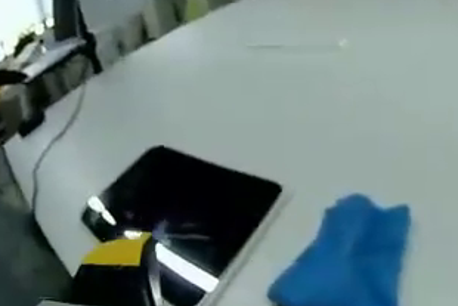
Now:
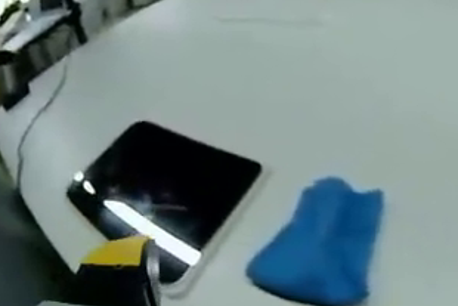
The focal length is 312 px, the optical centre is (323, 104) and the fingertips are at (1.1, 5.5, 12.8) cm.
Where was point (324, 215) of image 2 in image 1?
[348, 234]
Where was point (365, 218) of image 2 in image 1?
[391, 235]
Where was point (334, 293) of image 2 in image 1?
out of view
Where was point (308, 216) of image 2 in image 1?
[331, 236]
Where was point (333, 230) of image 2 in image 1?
[358, 249]
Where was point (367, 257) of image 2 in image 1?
[395, 276]
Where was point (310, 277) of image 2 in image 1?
[336, 298]
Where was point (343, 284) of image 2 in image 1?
[372, 305]
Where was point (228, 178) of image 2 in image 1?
[247, 200]
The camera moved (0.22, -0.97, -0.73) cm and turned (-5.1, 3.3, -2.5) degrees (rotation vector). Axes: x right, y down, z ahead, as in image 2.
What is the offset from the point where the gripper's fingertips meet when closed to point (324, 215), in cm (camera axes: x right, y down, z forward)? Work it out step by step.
In image 1: (348, 234)
Lens distortion: too large to triangulate
Estimated depth ~ 24.3 cm
Right of the camera ~ 0.1 cm
Down from the camera ~ 9.0 cm
From the fingertips = (right, down, depth) - fingertips = (0.1, 9.0, 24.3) - (1.1, 5.5, 12.8) = (-1.0, 3.5, 11.5) cm
Between the fingers? no
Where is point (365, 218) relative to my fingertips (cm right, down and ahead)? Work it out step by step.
In image 1: (391, 235)
Lens distortion: too large to triangulate
Estimated depth ~ 24.2 cm
Right of the camera ~ 3.5 cm
Down from the camera ~ 9.3 cm
From the fingertips = (right, down, depth) - fingertips = (3.5, 9.3, 24.2) - (1.1, 5.5, 12.8) = (2.4, 3.8, 11.4) cm
Between the fingers? no
